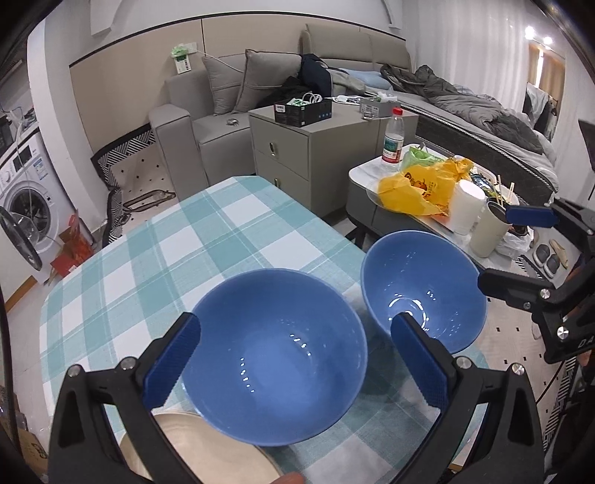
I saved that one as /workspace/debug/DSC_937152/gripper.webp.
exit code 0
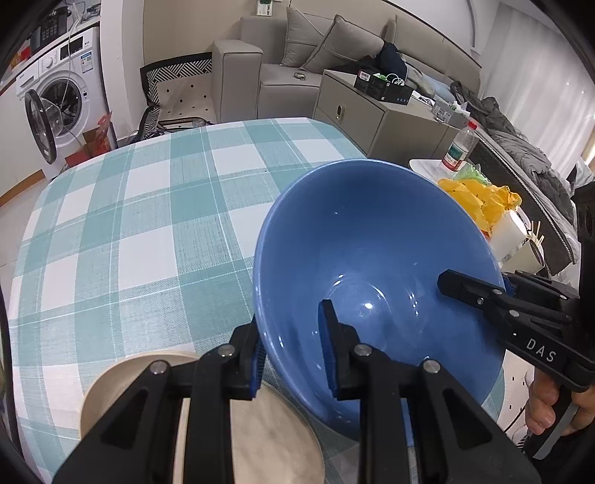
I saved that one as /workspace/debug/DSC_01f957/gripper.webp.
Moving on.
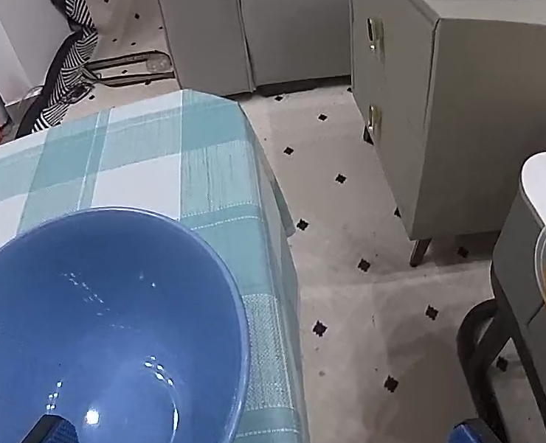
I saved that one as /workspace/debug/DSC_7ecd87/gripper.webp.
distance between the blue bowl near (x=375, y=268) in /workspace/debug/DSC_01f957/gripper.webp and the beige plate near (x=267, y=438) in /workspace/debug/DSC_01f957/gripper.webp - 0.170 meters
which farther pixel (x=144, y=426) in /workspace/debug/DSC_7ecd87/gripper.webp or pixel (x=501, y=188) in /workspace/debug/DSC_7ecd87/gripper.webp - Pixel (x=501, y=188) in /workspace/debug/DSC_7ecd87/gripper.webp
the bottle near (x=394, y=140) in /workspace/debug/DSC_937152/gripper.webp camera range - 0.641 meters
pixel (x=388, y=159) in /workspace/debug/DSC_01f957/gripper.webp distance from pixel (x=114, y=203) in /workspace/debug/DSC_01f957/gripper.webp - 0.803 meters
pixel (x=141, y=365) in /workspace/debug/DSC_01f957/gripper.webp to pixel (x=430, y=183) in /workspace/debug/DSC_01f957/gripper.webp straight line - 0.262 meters
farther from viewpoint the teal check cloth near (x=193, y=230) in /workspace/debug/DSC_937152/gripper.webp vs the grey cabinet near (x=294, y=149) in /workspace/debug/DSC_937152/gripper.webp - The grey cabinet
